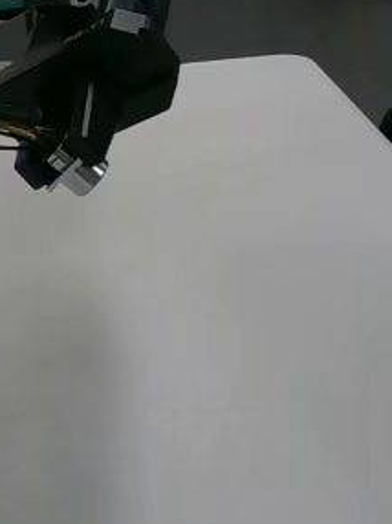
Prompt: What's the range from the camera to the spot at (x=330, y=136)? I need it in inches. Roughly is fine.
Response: 36 in

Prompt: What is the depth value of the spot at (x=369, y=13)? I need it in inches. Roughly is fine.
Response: 165 in

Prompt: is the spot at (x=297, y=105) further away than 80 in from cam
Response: nope

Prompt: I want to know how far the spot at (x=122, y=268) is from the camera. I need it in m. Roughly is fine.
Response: 0.68 m

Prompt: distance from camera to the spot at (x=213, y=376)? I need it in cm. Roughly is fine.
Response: 55 cm

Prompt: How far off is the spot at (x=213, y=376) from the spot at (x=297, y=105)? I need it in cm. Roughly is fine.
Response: 55 cm

